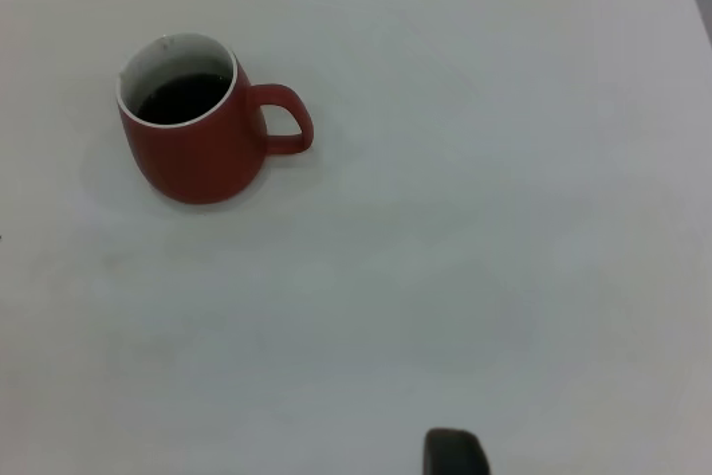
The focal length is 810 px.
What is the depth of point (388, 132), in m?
0.595
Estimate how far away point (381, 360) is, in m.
0.512
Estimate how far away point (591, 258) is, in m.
0.530
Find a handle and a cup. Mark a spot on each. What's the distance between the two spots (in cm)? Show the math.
Handle: at (262, 94), depth ≈ 54.3 cm
Cup: at (201, 160), depth ≈ 52.7 cm
Difference in the image plane ≈ 6.0 cm
Depth difference = 54.3 - 52.7 = 1.6 cm
Total distance = √(difference in the image plane² + depth difference²) = √(6.0² + 1.6²) = 6.2 cm
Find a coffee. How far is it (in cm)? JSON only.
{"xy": [187, 97], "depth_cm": 57.1}
